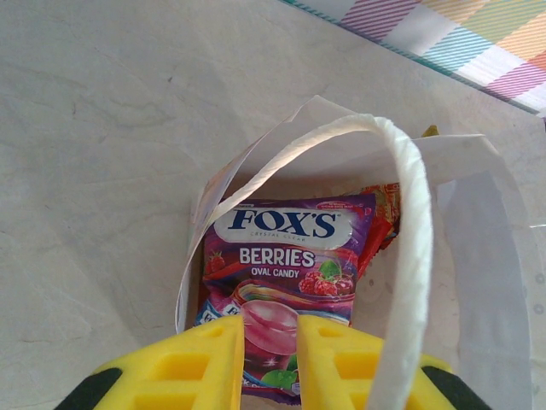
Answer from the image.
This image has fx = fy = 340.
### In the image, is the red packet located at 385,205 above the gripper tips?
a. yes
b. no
a

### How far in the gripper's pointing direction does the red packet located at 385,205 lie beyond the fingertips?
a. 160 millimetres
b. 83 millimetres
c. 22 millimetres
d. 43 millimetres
a

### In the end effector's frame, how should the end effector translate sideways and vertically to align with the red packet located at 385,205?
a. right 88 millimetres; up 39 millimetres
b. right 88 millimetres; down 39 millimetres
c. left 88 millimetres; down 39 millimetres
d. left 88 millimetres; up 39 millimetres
b

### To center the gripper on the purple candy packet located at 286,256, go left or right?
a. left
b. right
b

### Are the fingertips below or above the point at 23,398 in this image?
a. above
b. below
a

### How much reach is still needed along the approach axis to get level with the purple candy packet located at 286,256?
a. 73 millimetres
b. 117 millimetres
b

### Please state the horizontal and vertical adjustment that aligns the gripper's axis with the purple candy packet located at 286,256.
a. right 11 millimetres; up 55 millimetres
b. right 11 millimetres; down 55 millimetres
b

